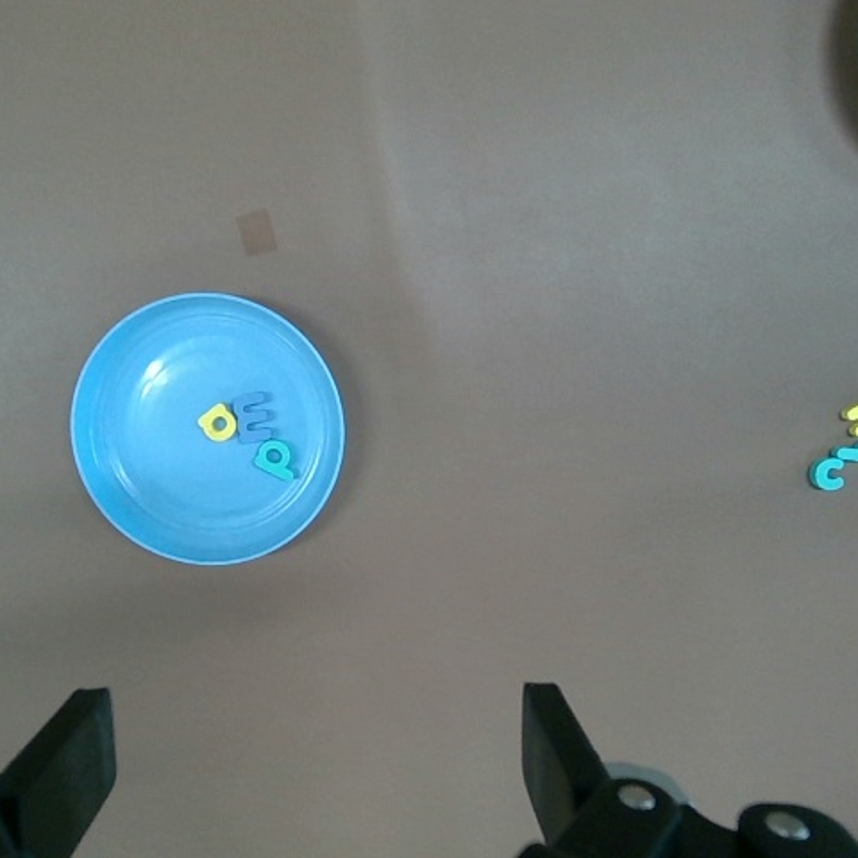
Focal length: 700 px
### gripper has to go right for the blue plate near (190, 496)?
No

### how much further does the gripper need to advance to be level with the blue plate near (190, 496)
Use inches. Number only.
14.2

